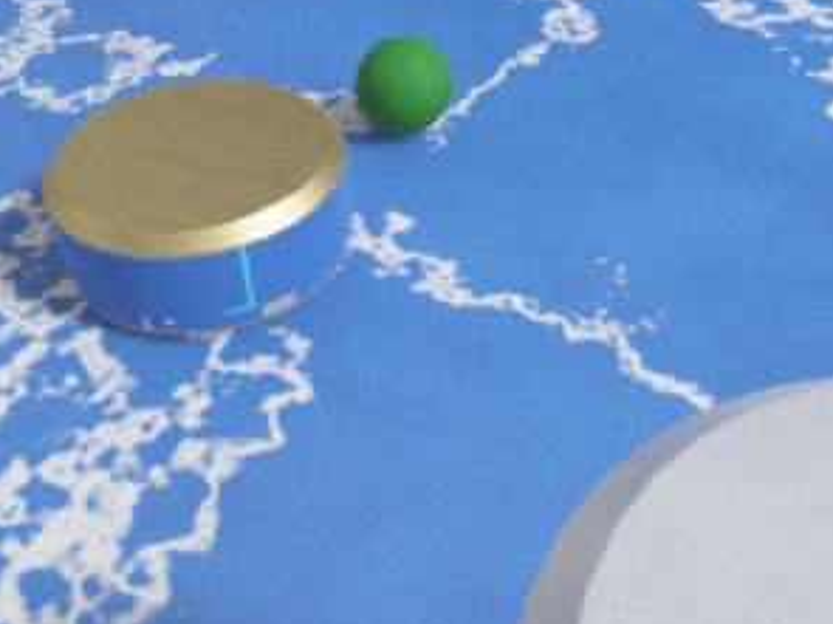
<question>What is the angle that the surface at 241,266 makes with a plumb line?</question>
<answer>Approx. 0 degrees.</answer>
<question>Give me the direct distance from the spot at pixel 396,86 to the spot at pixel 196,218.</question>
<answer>Approx. 10 cm.</answer>
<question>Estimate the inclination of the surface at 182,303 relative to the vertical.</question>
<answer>Approx. 0 degrees.</answer>
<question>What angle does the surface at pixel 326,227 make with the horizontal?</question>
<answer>Approx. 90 degrees.</answer>
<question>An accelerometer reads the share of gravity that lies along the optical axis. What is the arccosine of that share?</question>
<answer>Approx. 46 degrees.</answer>
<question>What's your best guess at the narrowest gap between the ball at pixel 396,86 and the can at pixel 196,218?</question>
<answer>Approx. 3 cm.</answer>
